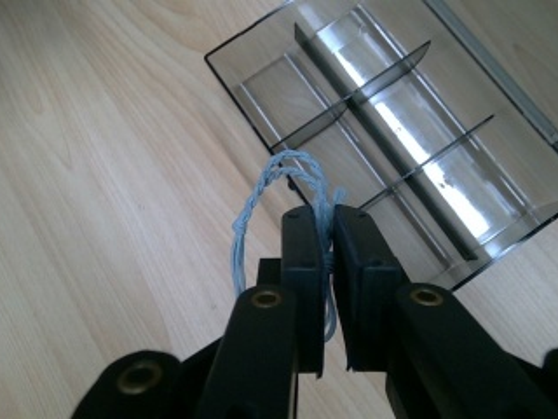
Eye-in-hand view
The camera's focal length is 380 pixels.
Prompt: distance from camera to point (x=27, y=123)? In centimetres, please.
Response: 27.3 cm

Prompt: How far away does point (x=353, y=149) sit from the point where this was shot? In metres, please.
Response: 0.245 m

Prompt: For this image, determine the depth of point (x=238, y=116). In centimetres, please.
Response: 25.8 cm

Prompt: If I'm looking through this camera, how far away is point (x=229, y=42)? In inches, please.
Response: 9.9 in

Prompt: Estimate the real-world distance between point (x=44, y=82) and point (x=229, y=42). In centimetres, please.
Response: 14.0 cm

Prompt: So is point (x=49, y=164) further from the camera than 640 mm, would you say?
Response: No

